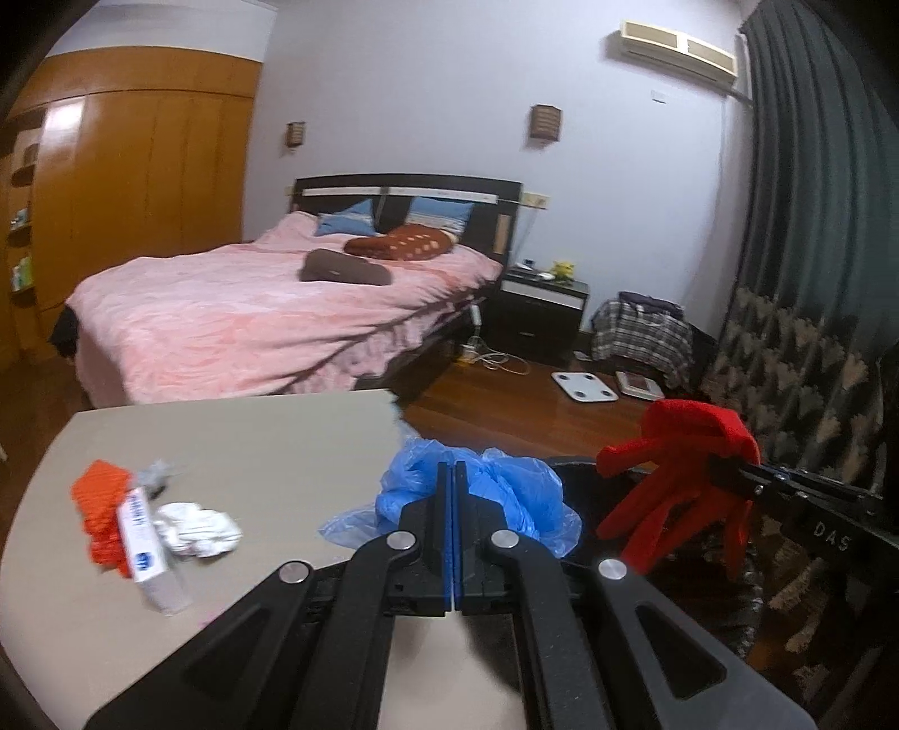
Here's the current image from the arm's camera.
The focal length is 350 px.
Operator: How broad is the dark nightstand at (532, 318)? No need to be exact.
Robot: The dark nightstand at (532, 318): about 53 centimeters.
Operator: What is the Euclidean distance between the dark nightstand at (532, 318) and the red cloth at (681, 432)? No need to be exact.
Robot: Roughly 175 centimeters in a straight line.
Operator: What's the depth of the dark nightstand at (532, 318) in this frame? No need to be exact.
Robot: 184 centimeters, roughly.
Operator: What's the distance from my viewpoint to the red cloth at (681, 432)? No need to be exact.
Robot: The red cloth at (681, 432) sits about 16 centimeters away.
